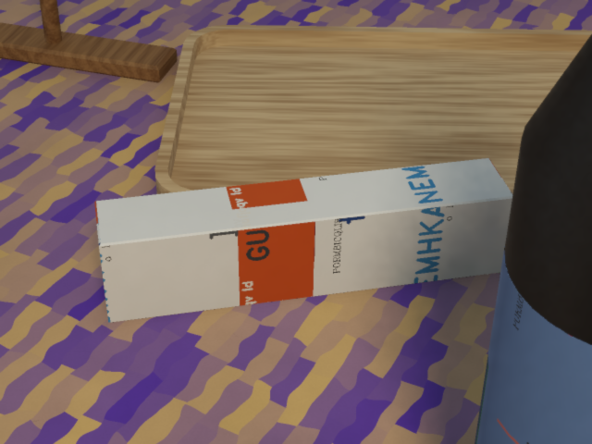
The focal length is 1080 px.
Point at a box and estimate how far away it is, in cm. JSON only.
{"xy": [301, 238], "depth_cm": 49.5}
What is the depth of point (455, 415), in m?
0.456
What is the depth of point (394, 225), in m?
0.502
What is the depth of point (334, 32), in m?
0.715
